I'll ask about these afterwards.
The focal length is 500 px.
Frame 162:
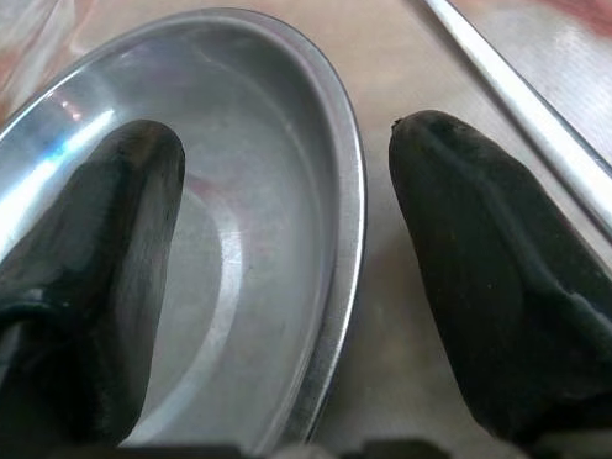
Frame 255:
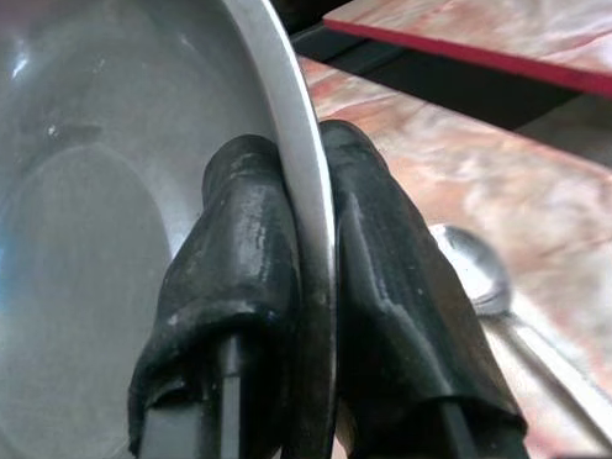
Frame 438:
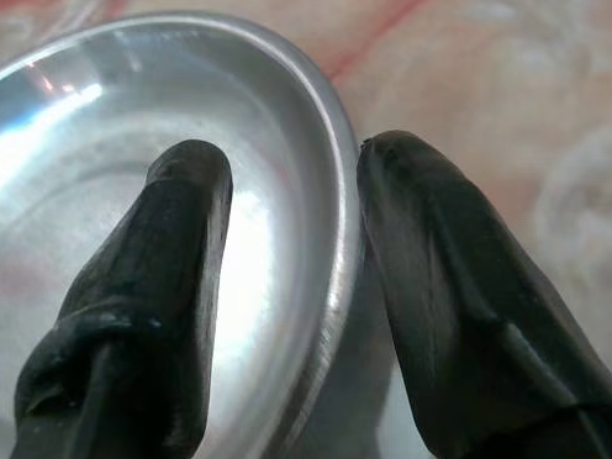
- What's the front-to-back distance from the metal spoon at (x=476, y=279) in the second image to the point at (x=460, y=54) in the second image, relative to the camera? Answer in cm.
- 26.3 cm.
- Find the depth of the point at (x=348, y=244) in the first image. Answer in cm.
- 9.3 cm.
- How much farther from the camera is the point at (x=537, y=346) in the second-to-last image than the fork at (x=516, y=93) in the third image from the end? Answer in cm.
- 8.9 cm.
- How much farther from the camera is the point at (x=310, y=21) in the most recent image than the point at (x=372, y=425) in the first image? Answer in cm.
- 9.5 cm.
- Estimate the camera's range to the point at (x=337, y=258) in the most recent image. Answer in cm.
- 11.6 cm.
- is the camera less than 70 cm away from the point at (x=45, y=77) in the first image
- Yes.
